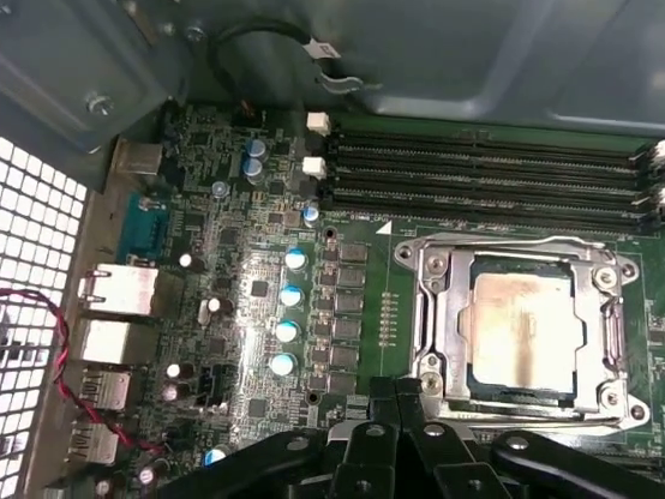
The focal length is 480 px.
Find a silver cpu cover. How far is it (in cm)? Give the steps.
Position in the image: (519, 324)
Edge pixels: (415, 332), (624, 336)
Apparent size = √((624 − 415)² + (336 − 332)²) = 209 px
Physical size ≈ 8.2 cm
Depth = focal length × physical size / apparent size = 480 × 8.2 / 209 = 18.8 cm
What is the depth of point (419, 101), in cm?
21.3
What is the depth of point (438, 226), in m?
0.204
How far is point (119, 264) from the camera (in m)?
0.186
